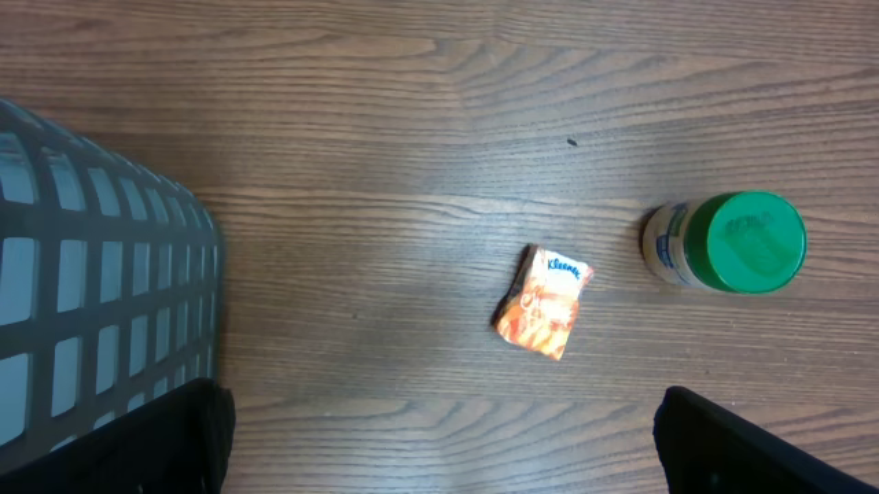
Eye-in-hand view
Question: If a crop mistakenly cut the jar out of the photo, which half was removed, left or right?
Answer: Right

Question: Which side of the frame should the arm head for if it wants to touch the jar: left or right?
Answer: Right

